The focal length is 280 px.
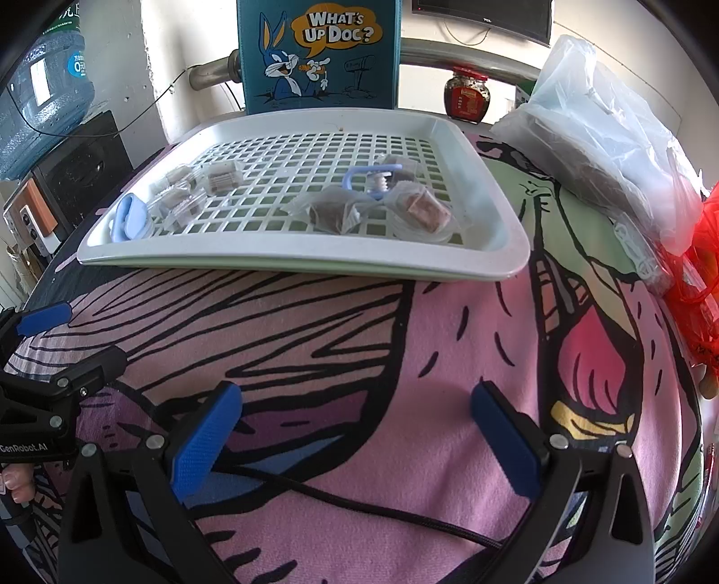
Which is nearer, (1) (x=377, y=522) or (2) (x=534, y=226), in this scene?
(1) (x=377, y=522)

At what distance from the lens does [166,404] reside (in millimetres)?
106

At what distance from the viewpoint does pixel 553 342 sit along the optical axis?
124 mm

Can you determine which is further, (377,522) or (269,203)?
(269,203)

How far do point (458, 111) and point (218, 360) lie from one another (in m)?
0.497

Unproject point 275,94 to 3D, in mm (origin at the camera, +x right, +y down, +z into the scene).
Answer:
(-135, -347, 346)

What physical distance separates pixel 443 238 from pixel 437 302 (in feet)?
0.125

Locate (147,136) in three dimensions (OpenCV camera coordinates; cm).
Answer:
(-41.4, -33.1, 35.0)

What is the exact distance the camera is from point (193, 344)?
12.7 cm

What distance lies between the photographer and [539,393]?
0.108 meters

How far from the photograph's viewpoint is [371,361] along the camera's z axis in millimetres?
123

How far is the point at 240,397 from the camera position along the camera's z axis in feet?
0.348

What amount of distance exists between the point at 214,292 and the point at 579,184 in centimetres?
36.4

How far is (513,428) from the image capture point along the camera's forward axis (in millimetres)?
70

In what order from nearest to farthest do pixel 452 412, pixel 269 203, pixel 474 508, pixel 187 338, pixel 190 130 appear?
pixel 474 508, pixel 452 412, pixel 187 338, pixel 269 203, pixel 190 130

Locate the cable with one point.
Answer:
(359, 506)

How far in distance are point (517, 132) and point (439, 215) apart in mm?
280

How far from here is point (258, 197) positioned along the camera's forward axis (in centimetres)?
18.6
